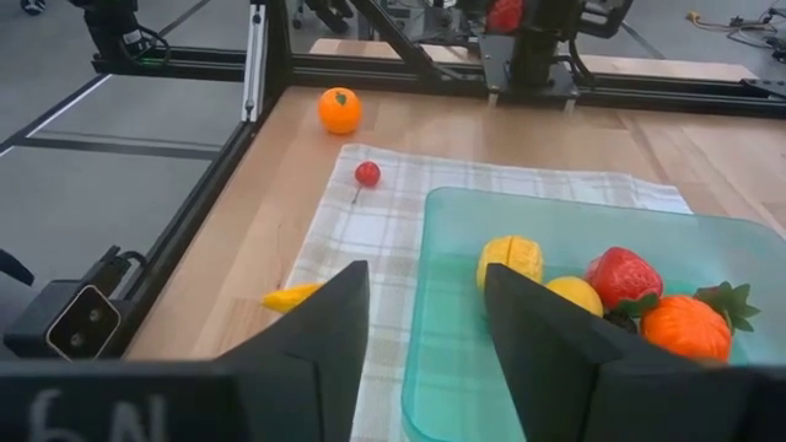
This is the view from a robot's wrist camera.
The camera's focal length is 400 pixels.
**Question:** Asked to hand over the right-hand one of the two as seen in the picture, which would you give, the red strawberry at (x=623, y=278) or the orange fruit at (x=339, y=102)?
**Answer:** the red strawberry

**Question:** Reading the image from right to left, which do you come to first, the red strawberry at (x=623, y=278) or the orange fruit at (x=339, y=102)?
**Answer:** the red strawberry

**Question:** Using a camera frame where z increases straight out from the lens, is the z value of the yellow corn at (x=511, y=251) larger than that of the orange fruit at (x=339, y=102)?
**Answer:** no

